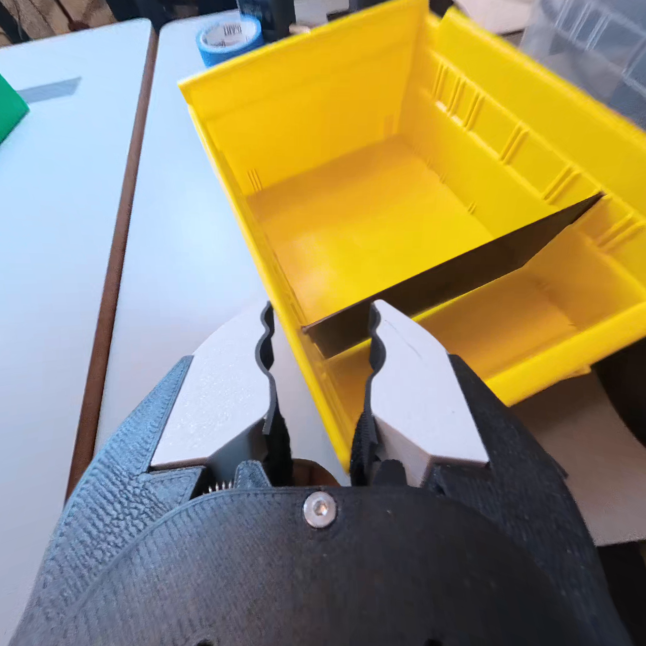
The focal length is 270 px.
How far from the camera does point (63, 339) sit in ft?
0.761

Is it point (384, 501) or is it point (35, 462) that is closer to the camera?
point (384, 501)

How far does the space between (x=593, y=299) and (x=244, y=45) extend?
0.485 metres

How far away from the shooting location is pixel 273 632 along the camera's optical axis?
3.7 centimetres

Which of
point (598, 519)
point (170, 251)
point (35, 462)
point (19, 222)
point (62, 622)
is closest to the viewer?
point (62, 622)

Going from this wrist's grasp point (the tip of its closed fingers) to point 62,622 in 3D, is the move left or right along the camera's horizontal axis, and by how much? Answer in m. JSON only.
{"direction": "left", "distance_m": 0.038}

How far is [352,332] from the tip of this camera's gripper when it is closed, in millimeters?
43

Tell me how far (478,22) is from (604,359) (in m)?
0.480

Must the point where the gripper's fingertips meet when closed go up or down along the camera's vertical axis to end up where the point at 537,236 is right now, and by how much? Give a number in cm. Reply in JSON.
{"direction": "up", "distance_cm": 4.7}

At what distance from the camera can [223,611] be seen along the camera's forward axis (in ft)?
0.127

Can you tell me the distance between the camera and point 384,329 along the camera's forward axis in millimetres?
104

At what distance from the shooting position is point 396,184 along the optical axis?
0.896 ft

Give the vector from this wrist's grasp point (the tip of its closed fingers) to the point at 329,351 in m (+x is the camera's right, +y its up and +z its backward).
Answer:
(0.005, -0.029, -0.045)

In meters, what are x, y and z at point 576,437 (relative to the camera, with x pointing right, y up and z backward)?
(0.169, -0.076, -0.181)

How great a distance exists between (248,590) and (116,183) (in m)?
0.393

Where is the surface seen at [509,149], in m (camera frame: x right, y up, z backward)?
(0.137, 0.127, -0.199)

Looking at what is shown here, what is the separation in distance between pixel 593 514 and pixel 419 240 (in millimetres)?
222

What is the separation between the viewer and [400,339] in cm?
9.8

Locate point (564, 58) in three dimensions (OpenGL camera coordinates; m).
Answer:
(0.248, 0.272, -0.278)

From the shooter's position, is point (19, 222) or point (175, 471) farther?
point (19, 222)

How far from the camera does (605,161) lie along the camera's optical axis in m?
0.155

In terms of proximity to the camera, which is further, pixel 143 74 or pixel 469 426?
pixel 143 74

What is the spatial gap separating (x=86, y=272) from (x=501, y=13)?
623 millimetres

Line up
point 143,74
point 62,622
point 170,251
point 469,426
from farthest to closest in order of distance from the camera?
point 143,74
point 170,251
point 469,426
point 62,622

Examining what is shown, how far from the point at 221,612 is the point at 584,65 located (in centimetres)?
45.6

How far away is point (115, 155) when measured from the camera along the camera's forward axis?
320 mm

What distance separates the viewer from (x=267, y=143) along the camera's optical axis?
0.253 meters
